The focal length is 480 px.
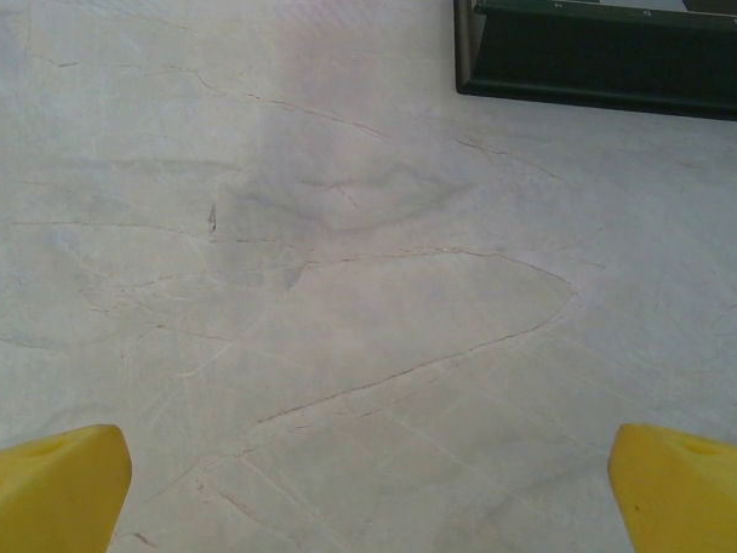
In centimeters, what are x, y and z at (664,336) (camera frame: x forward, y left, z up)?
(16.4, -10.2, -2.1)

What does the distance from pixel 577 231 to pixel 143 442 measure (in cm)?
17.1

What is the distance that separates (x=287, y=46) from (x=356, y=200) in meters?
0.121

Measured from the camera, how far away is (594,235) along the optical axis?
0.189 metres

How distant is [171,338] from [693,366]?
0.567 feet

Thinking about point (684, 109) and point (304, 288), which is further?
point (684, 109)

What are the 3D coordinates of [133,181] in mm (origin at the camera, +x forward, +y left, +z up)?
(193, 96, 39)

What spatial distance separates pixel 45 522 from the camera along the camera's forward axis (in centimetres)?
7.2

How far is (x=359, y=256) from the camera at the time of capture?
17.7 centimetres

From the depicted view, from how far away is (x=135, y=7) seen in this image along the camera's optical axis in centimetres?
27.5

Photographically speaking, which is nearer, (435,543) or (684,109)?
(435,543)

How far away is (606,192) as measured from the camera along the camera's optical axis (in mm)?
204

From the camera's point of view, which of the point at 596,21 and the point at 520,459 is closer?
the point at 520,459

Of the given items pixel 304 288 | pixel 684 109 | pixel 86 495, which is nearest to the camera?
pixel 86 495

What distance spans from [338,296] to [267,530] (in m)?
0.075

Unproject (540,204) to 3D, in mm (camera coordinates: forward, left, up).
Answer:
(197, -71, 30)

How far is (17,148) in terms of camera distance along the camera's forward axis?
0.201 m

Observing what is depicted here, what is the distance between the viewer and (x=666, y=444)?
7.8 cm

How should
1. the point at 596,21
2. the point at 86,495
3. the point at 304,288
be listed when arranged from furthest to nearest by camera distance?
the point at 596,21 > the point at 304,288 > the point at 86,495

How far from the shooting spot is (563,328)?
6.46 inches

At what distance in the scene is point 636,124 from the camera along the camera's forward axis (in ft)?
0.762

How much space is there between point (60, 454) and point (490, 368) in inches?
4.66
